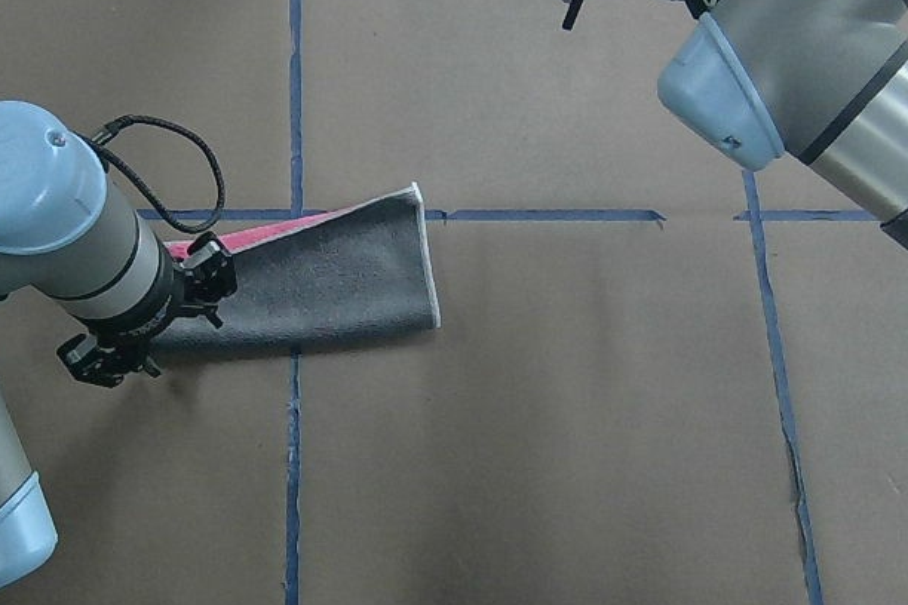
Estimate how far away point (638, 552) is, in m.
0.798
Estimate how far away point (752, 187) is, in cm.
90.8
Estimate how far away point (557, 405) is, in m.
0.837
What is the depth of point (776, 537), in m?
0.800
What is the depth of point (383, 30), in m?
0.972
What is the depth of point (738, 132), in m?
0.519
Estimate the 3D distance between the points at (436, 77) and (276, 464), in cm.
38.7
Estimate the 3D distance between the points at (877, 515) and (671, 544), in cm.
16.6
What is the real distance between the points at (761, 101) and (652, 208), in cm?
39.5
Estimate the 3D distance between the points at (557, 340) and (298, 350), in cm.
21.4
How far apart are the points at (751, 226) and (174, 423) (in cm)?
52.0
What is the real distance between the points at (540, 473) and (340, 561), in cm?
17.3
